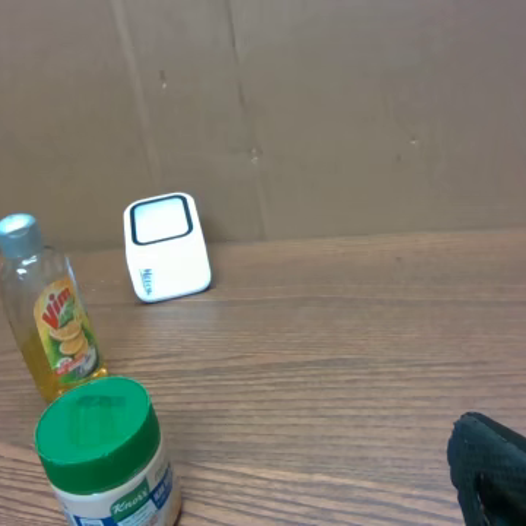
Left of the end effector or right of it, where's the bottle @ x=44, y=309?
left
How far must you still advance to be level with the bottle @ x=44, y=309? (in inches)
9.7 inches
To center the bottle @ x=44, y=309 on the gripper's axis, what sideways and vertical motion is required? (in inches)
left by 5.6 inches and down by 4.6 inches
